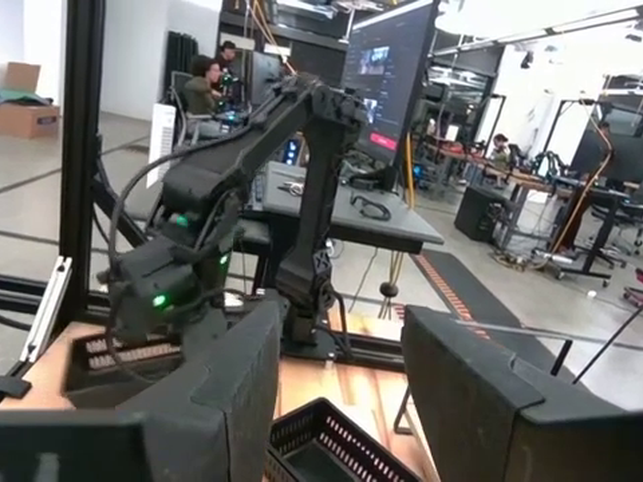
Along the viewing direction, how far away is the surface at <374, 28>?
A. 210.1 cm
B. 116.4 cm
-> B. 116.4 cm
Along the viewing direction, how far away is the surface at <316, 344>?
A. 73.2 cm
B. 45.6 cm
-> A. 73.2 cm
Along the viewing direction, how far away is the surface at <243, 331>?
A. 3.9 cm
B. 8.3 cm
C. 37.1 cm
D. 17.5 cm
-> B. 8.3 cm
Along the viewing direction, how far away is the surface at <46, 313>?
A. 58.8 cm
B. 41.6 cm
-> A. 58.8 cm
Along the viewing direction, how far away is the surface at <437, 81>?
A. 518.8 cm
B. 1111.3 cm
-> A. 518.8 cm
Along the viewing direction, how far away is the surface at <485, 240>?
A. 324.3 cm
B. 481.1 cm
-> B. 481.1 cm
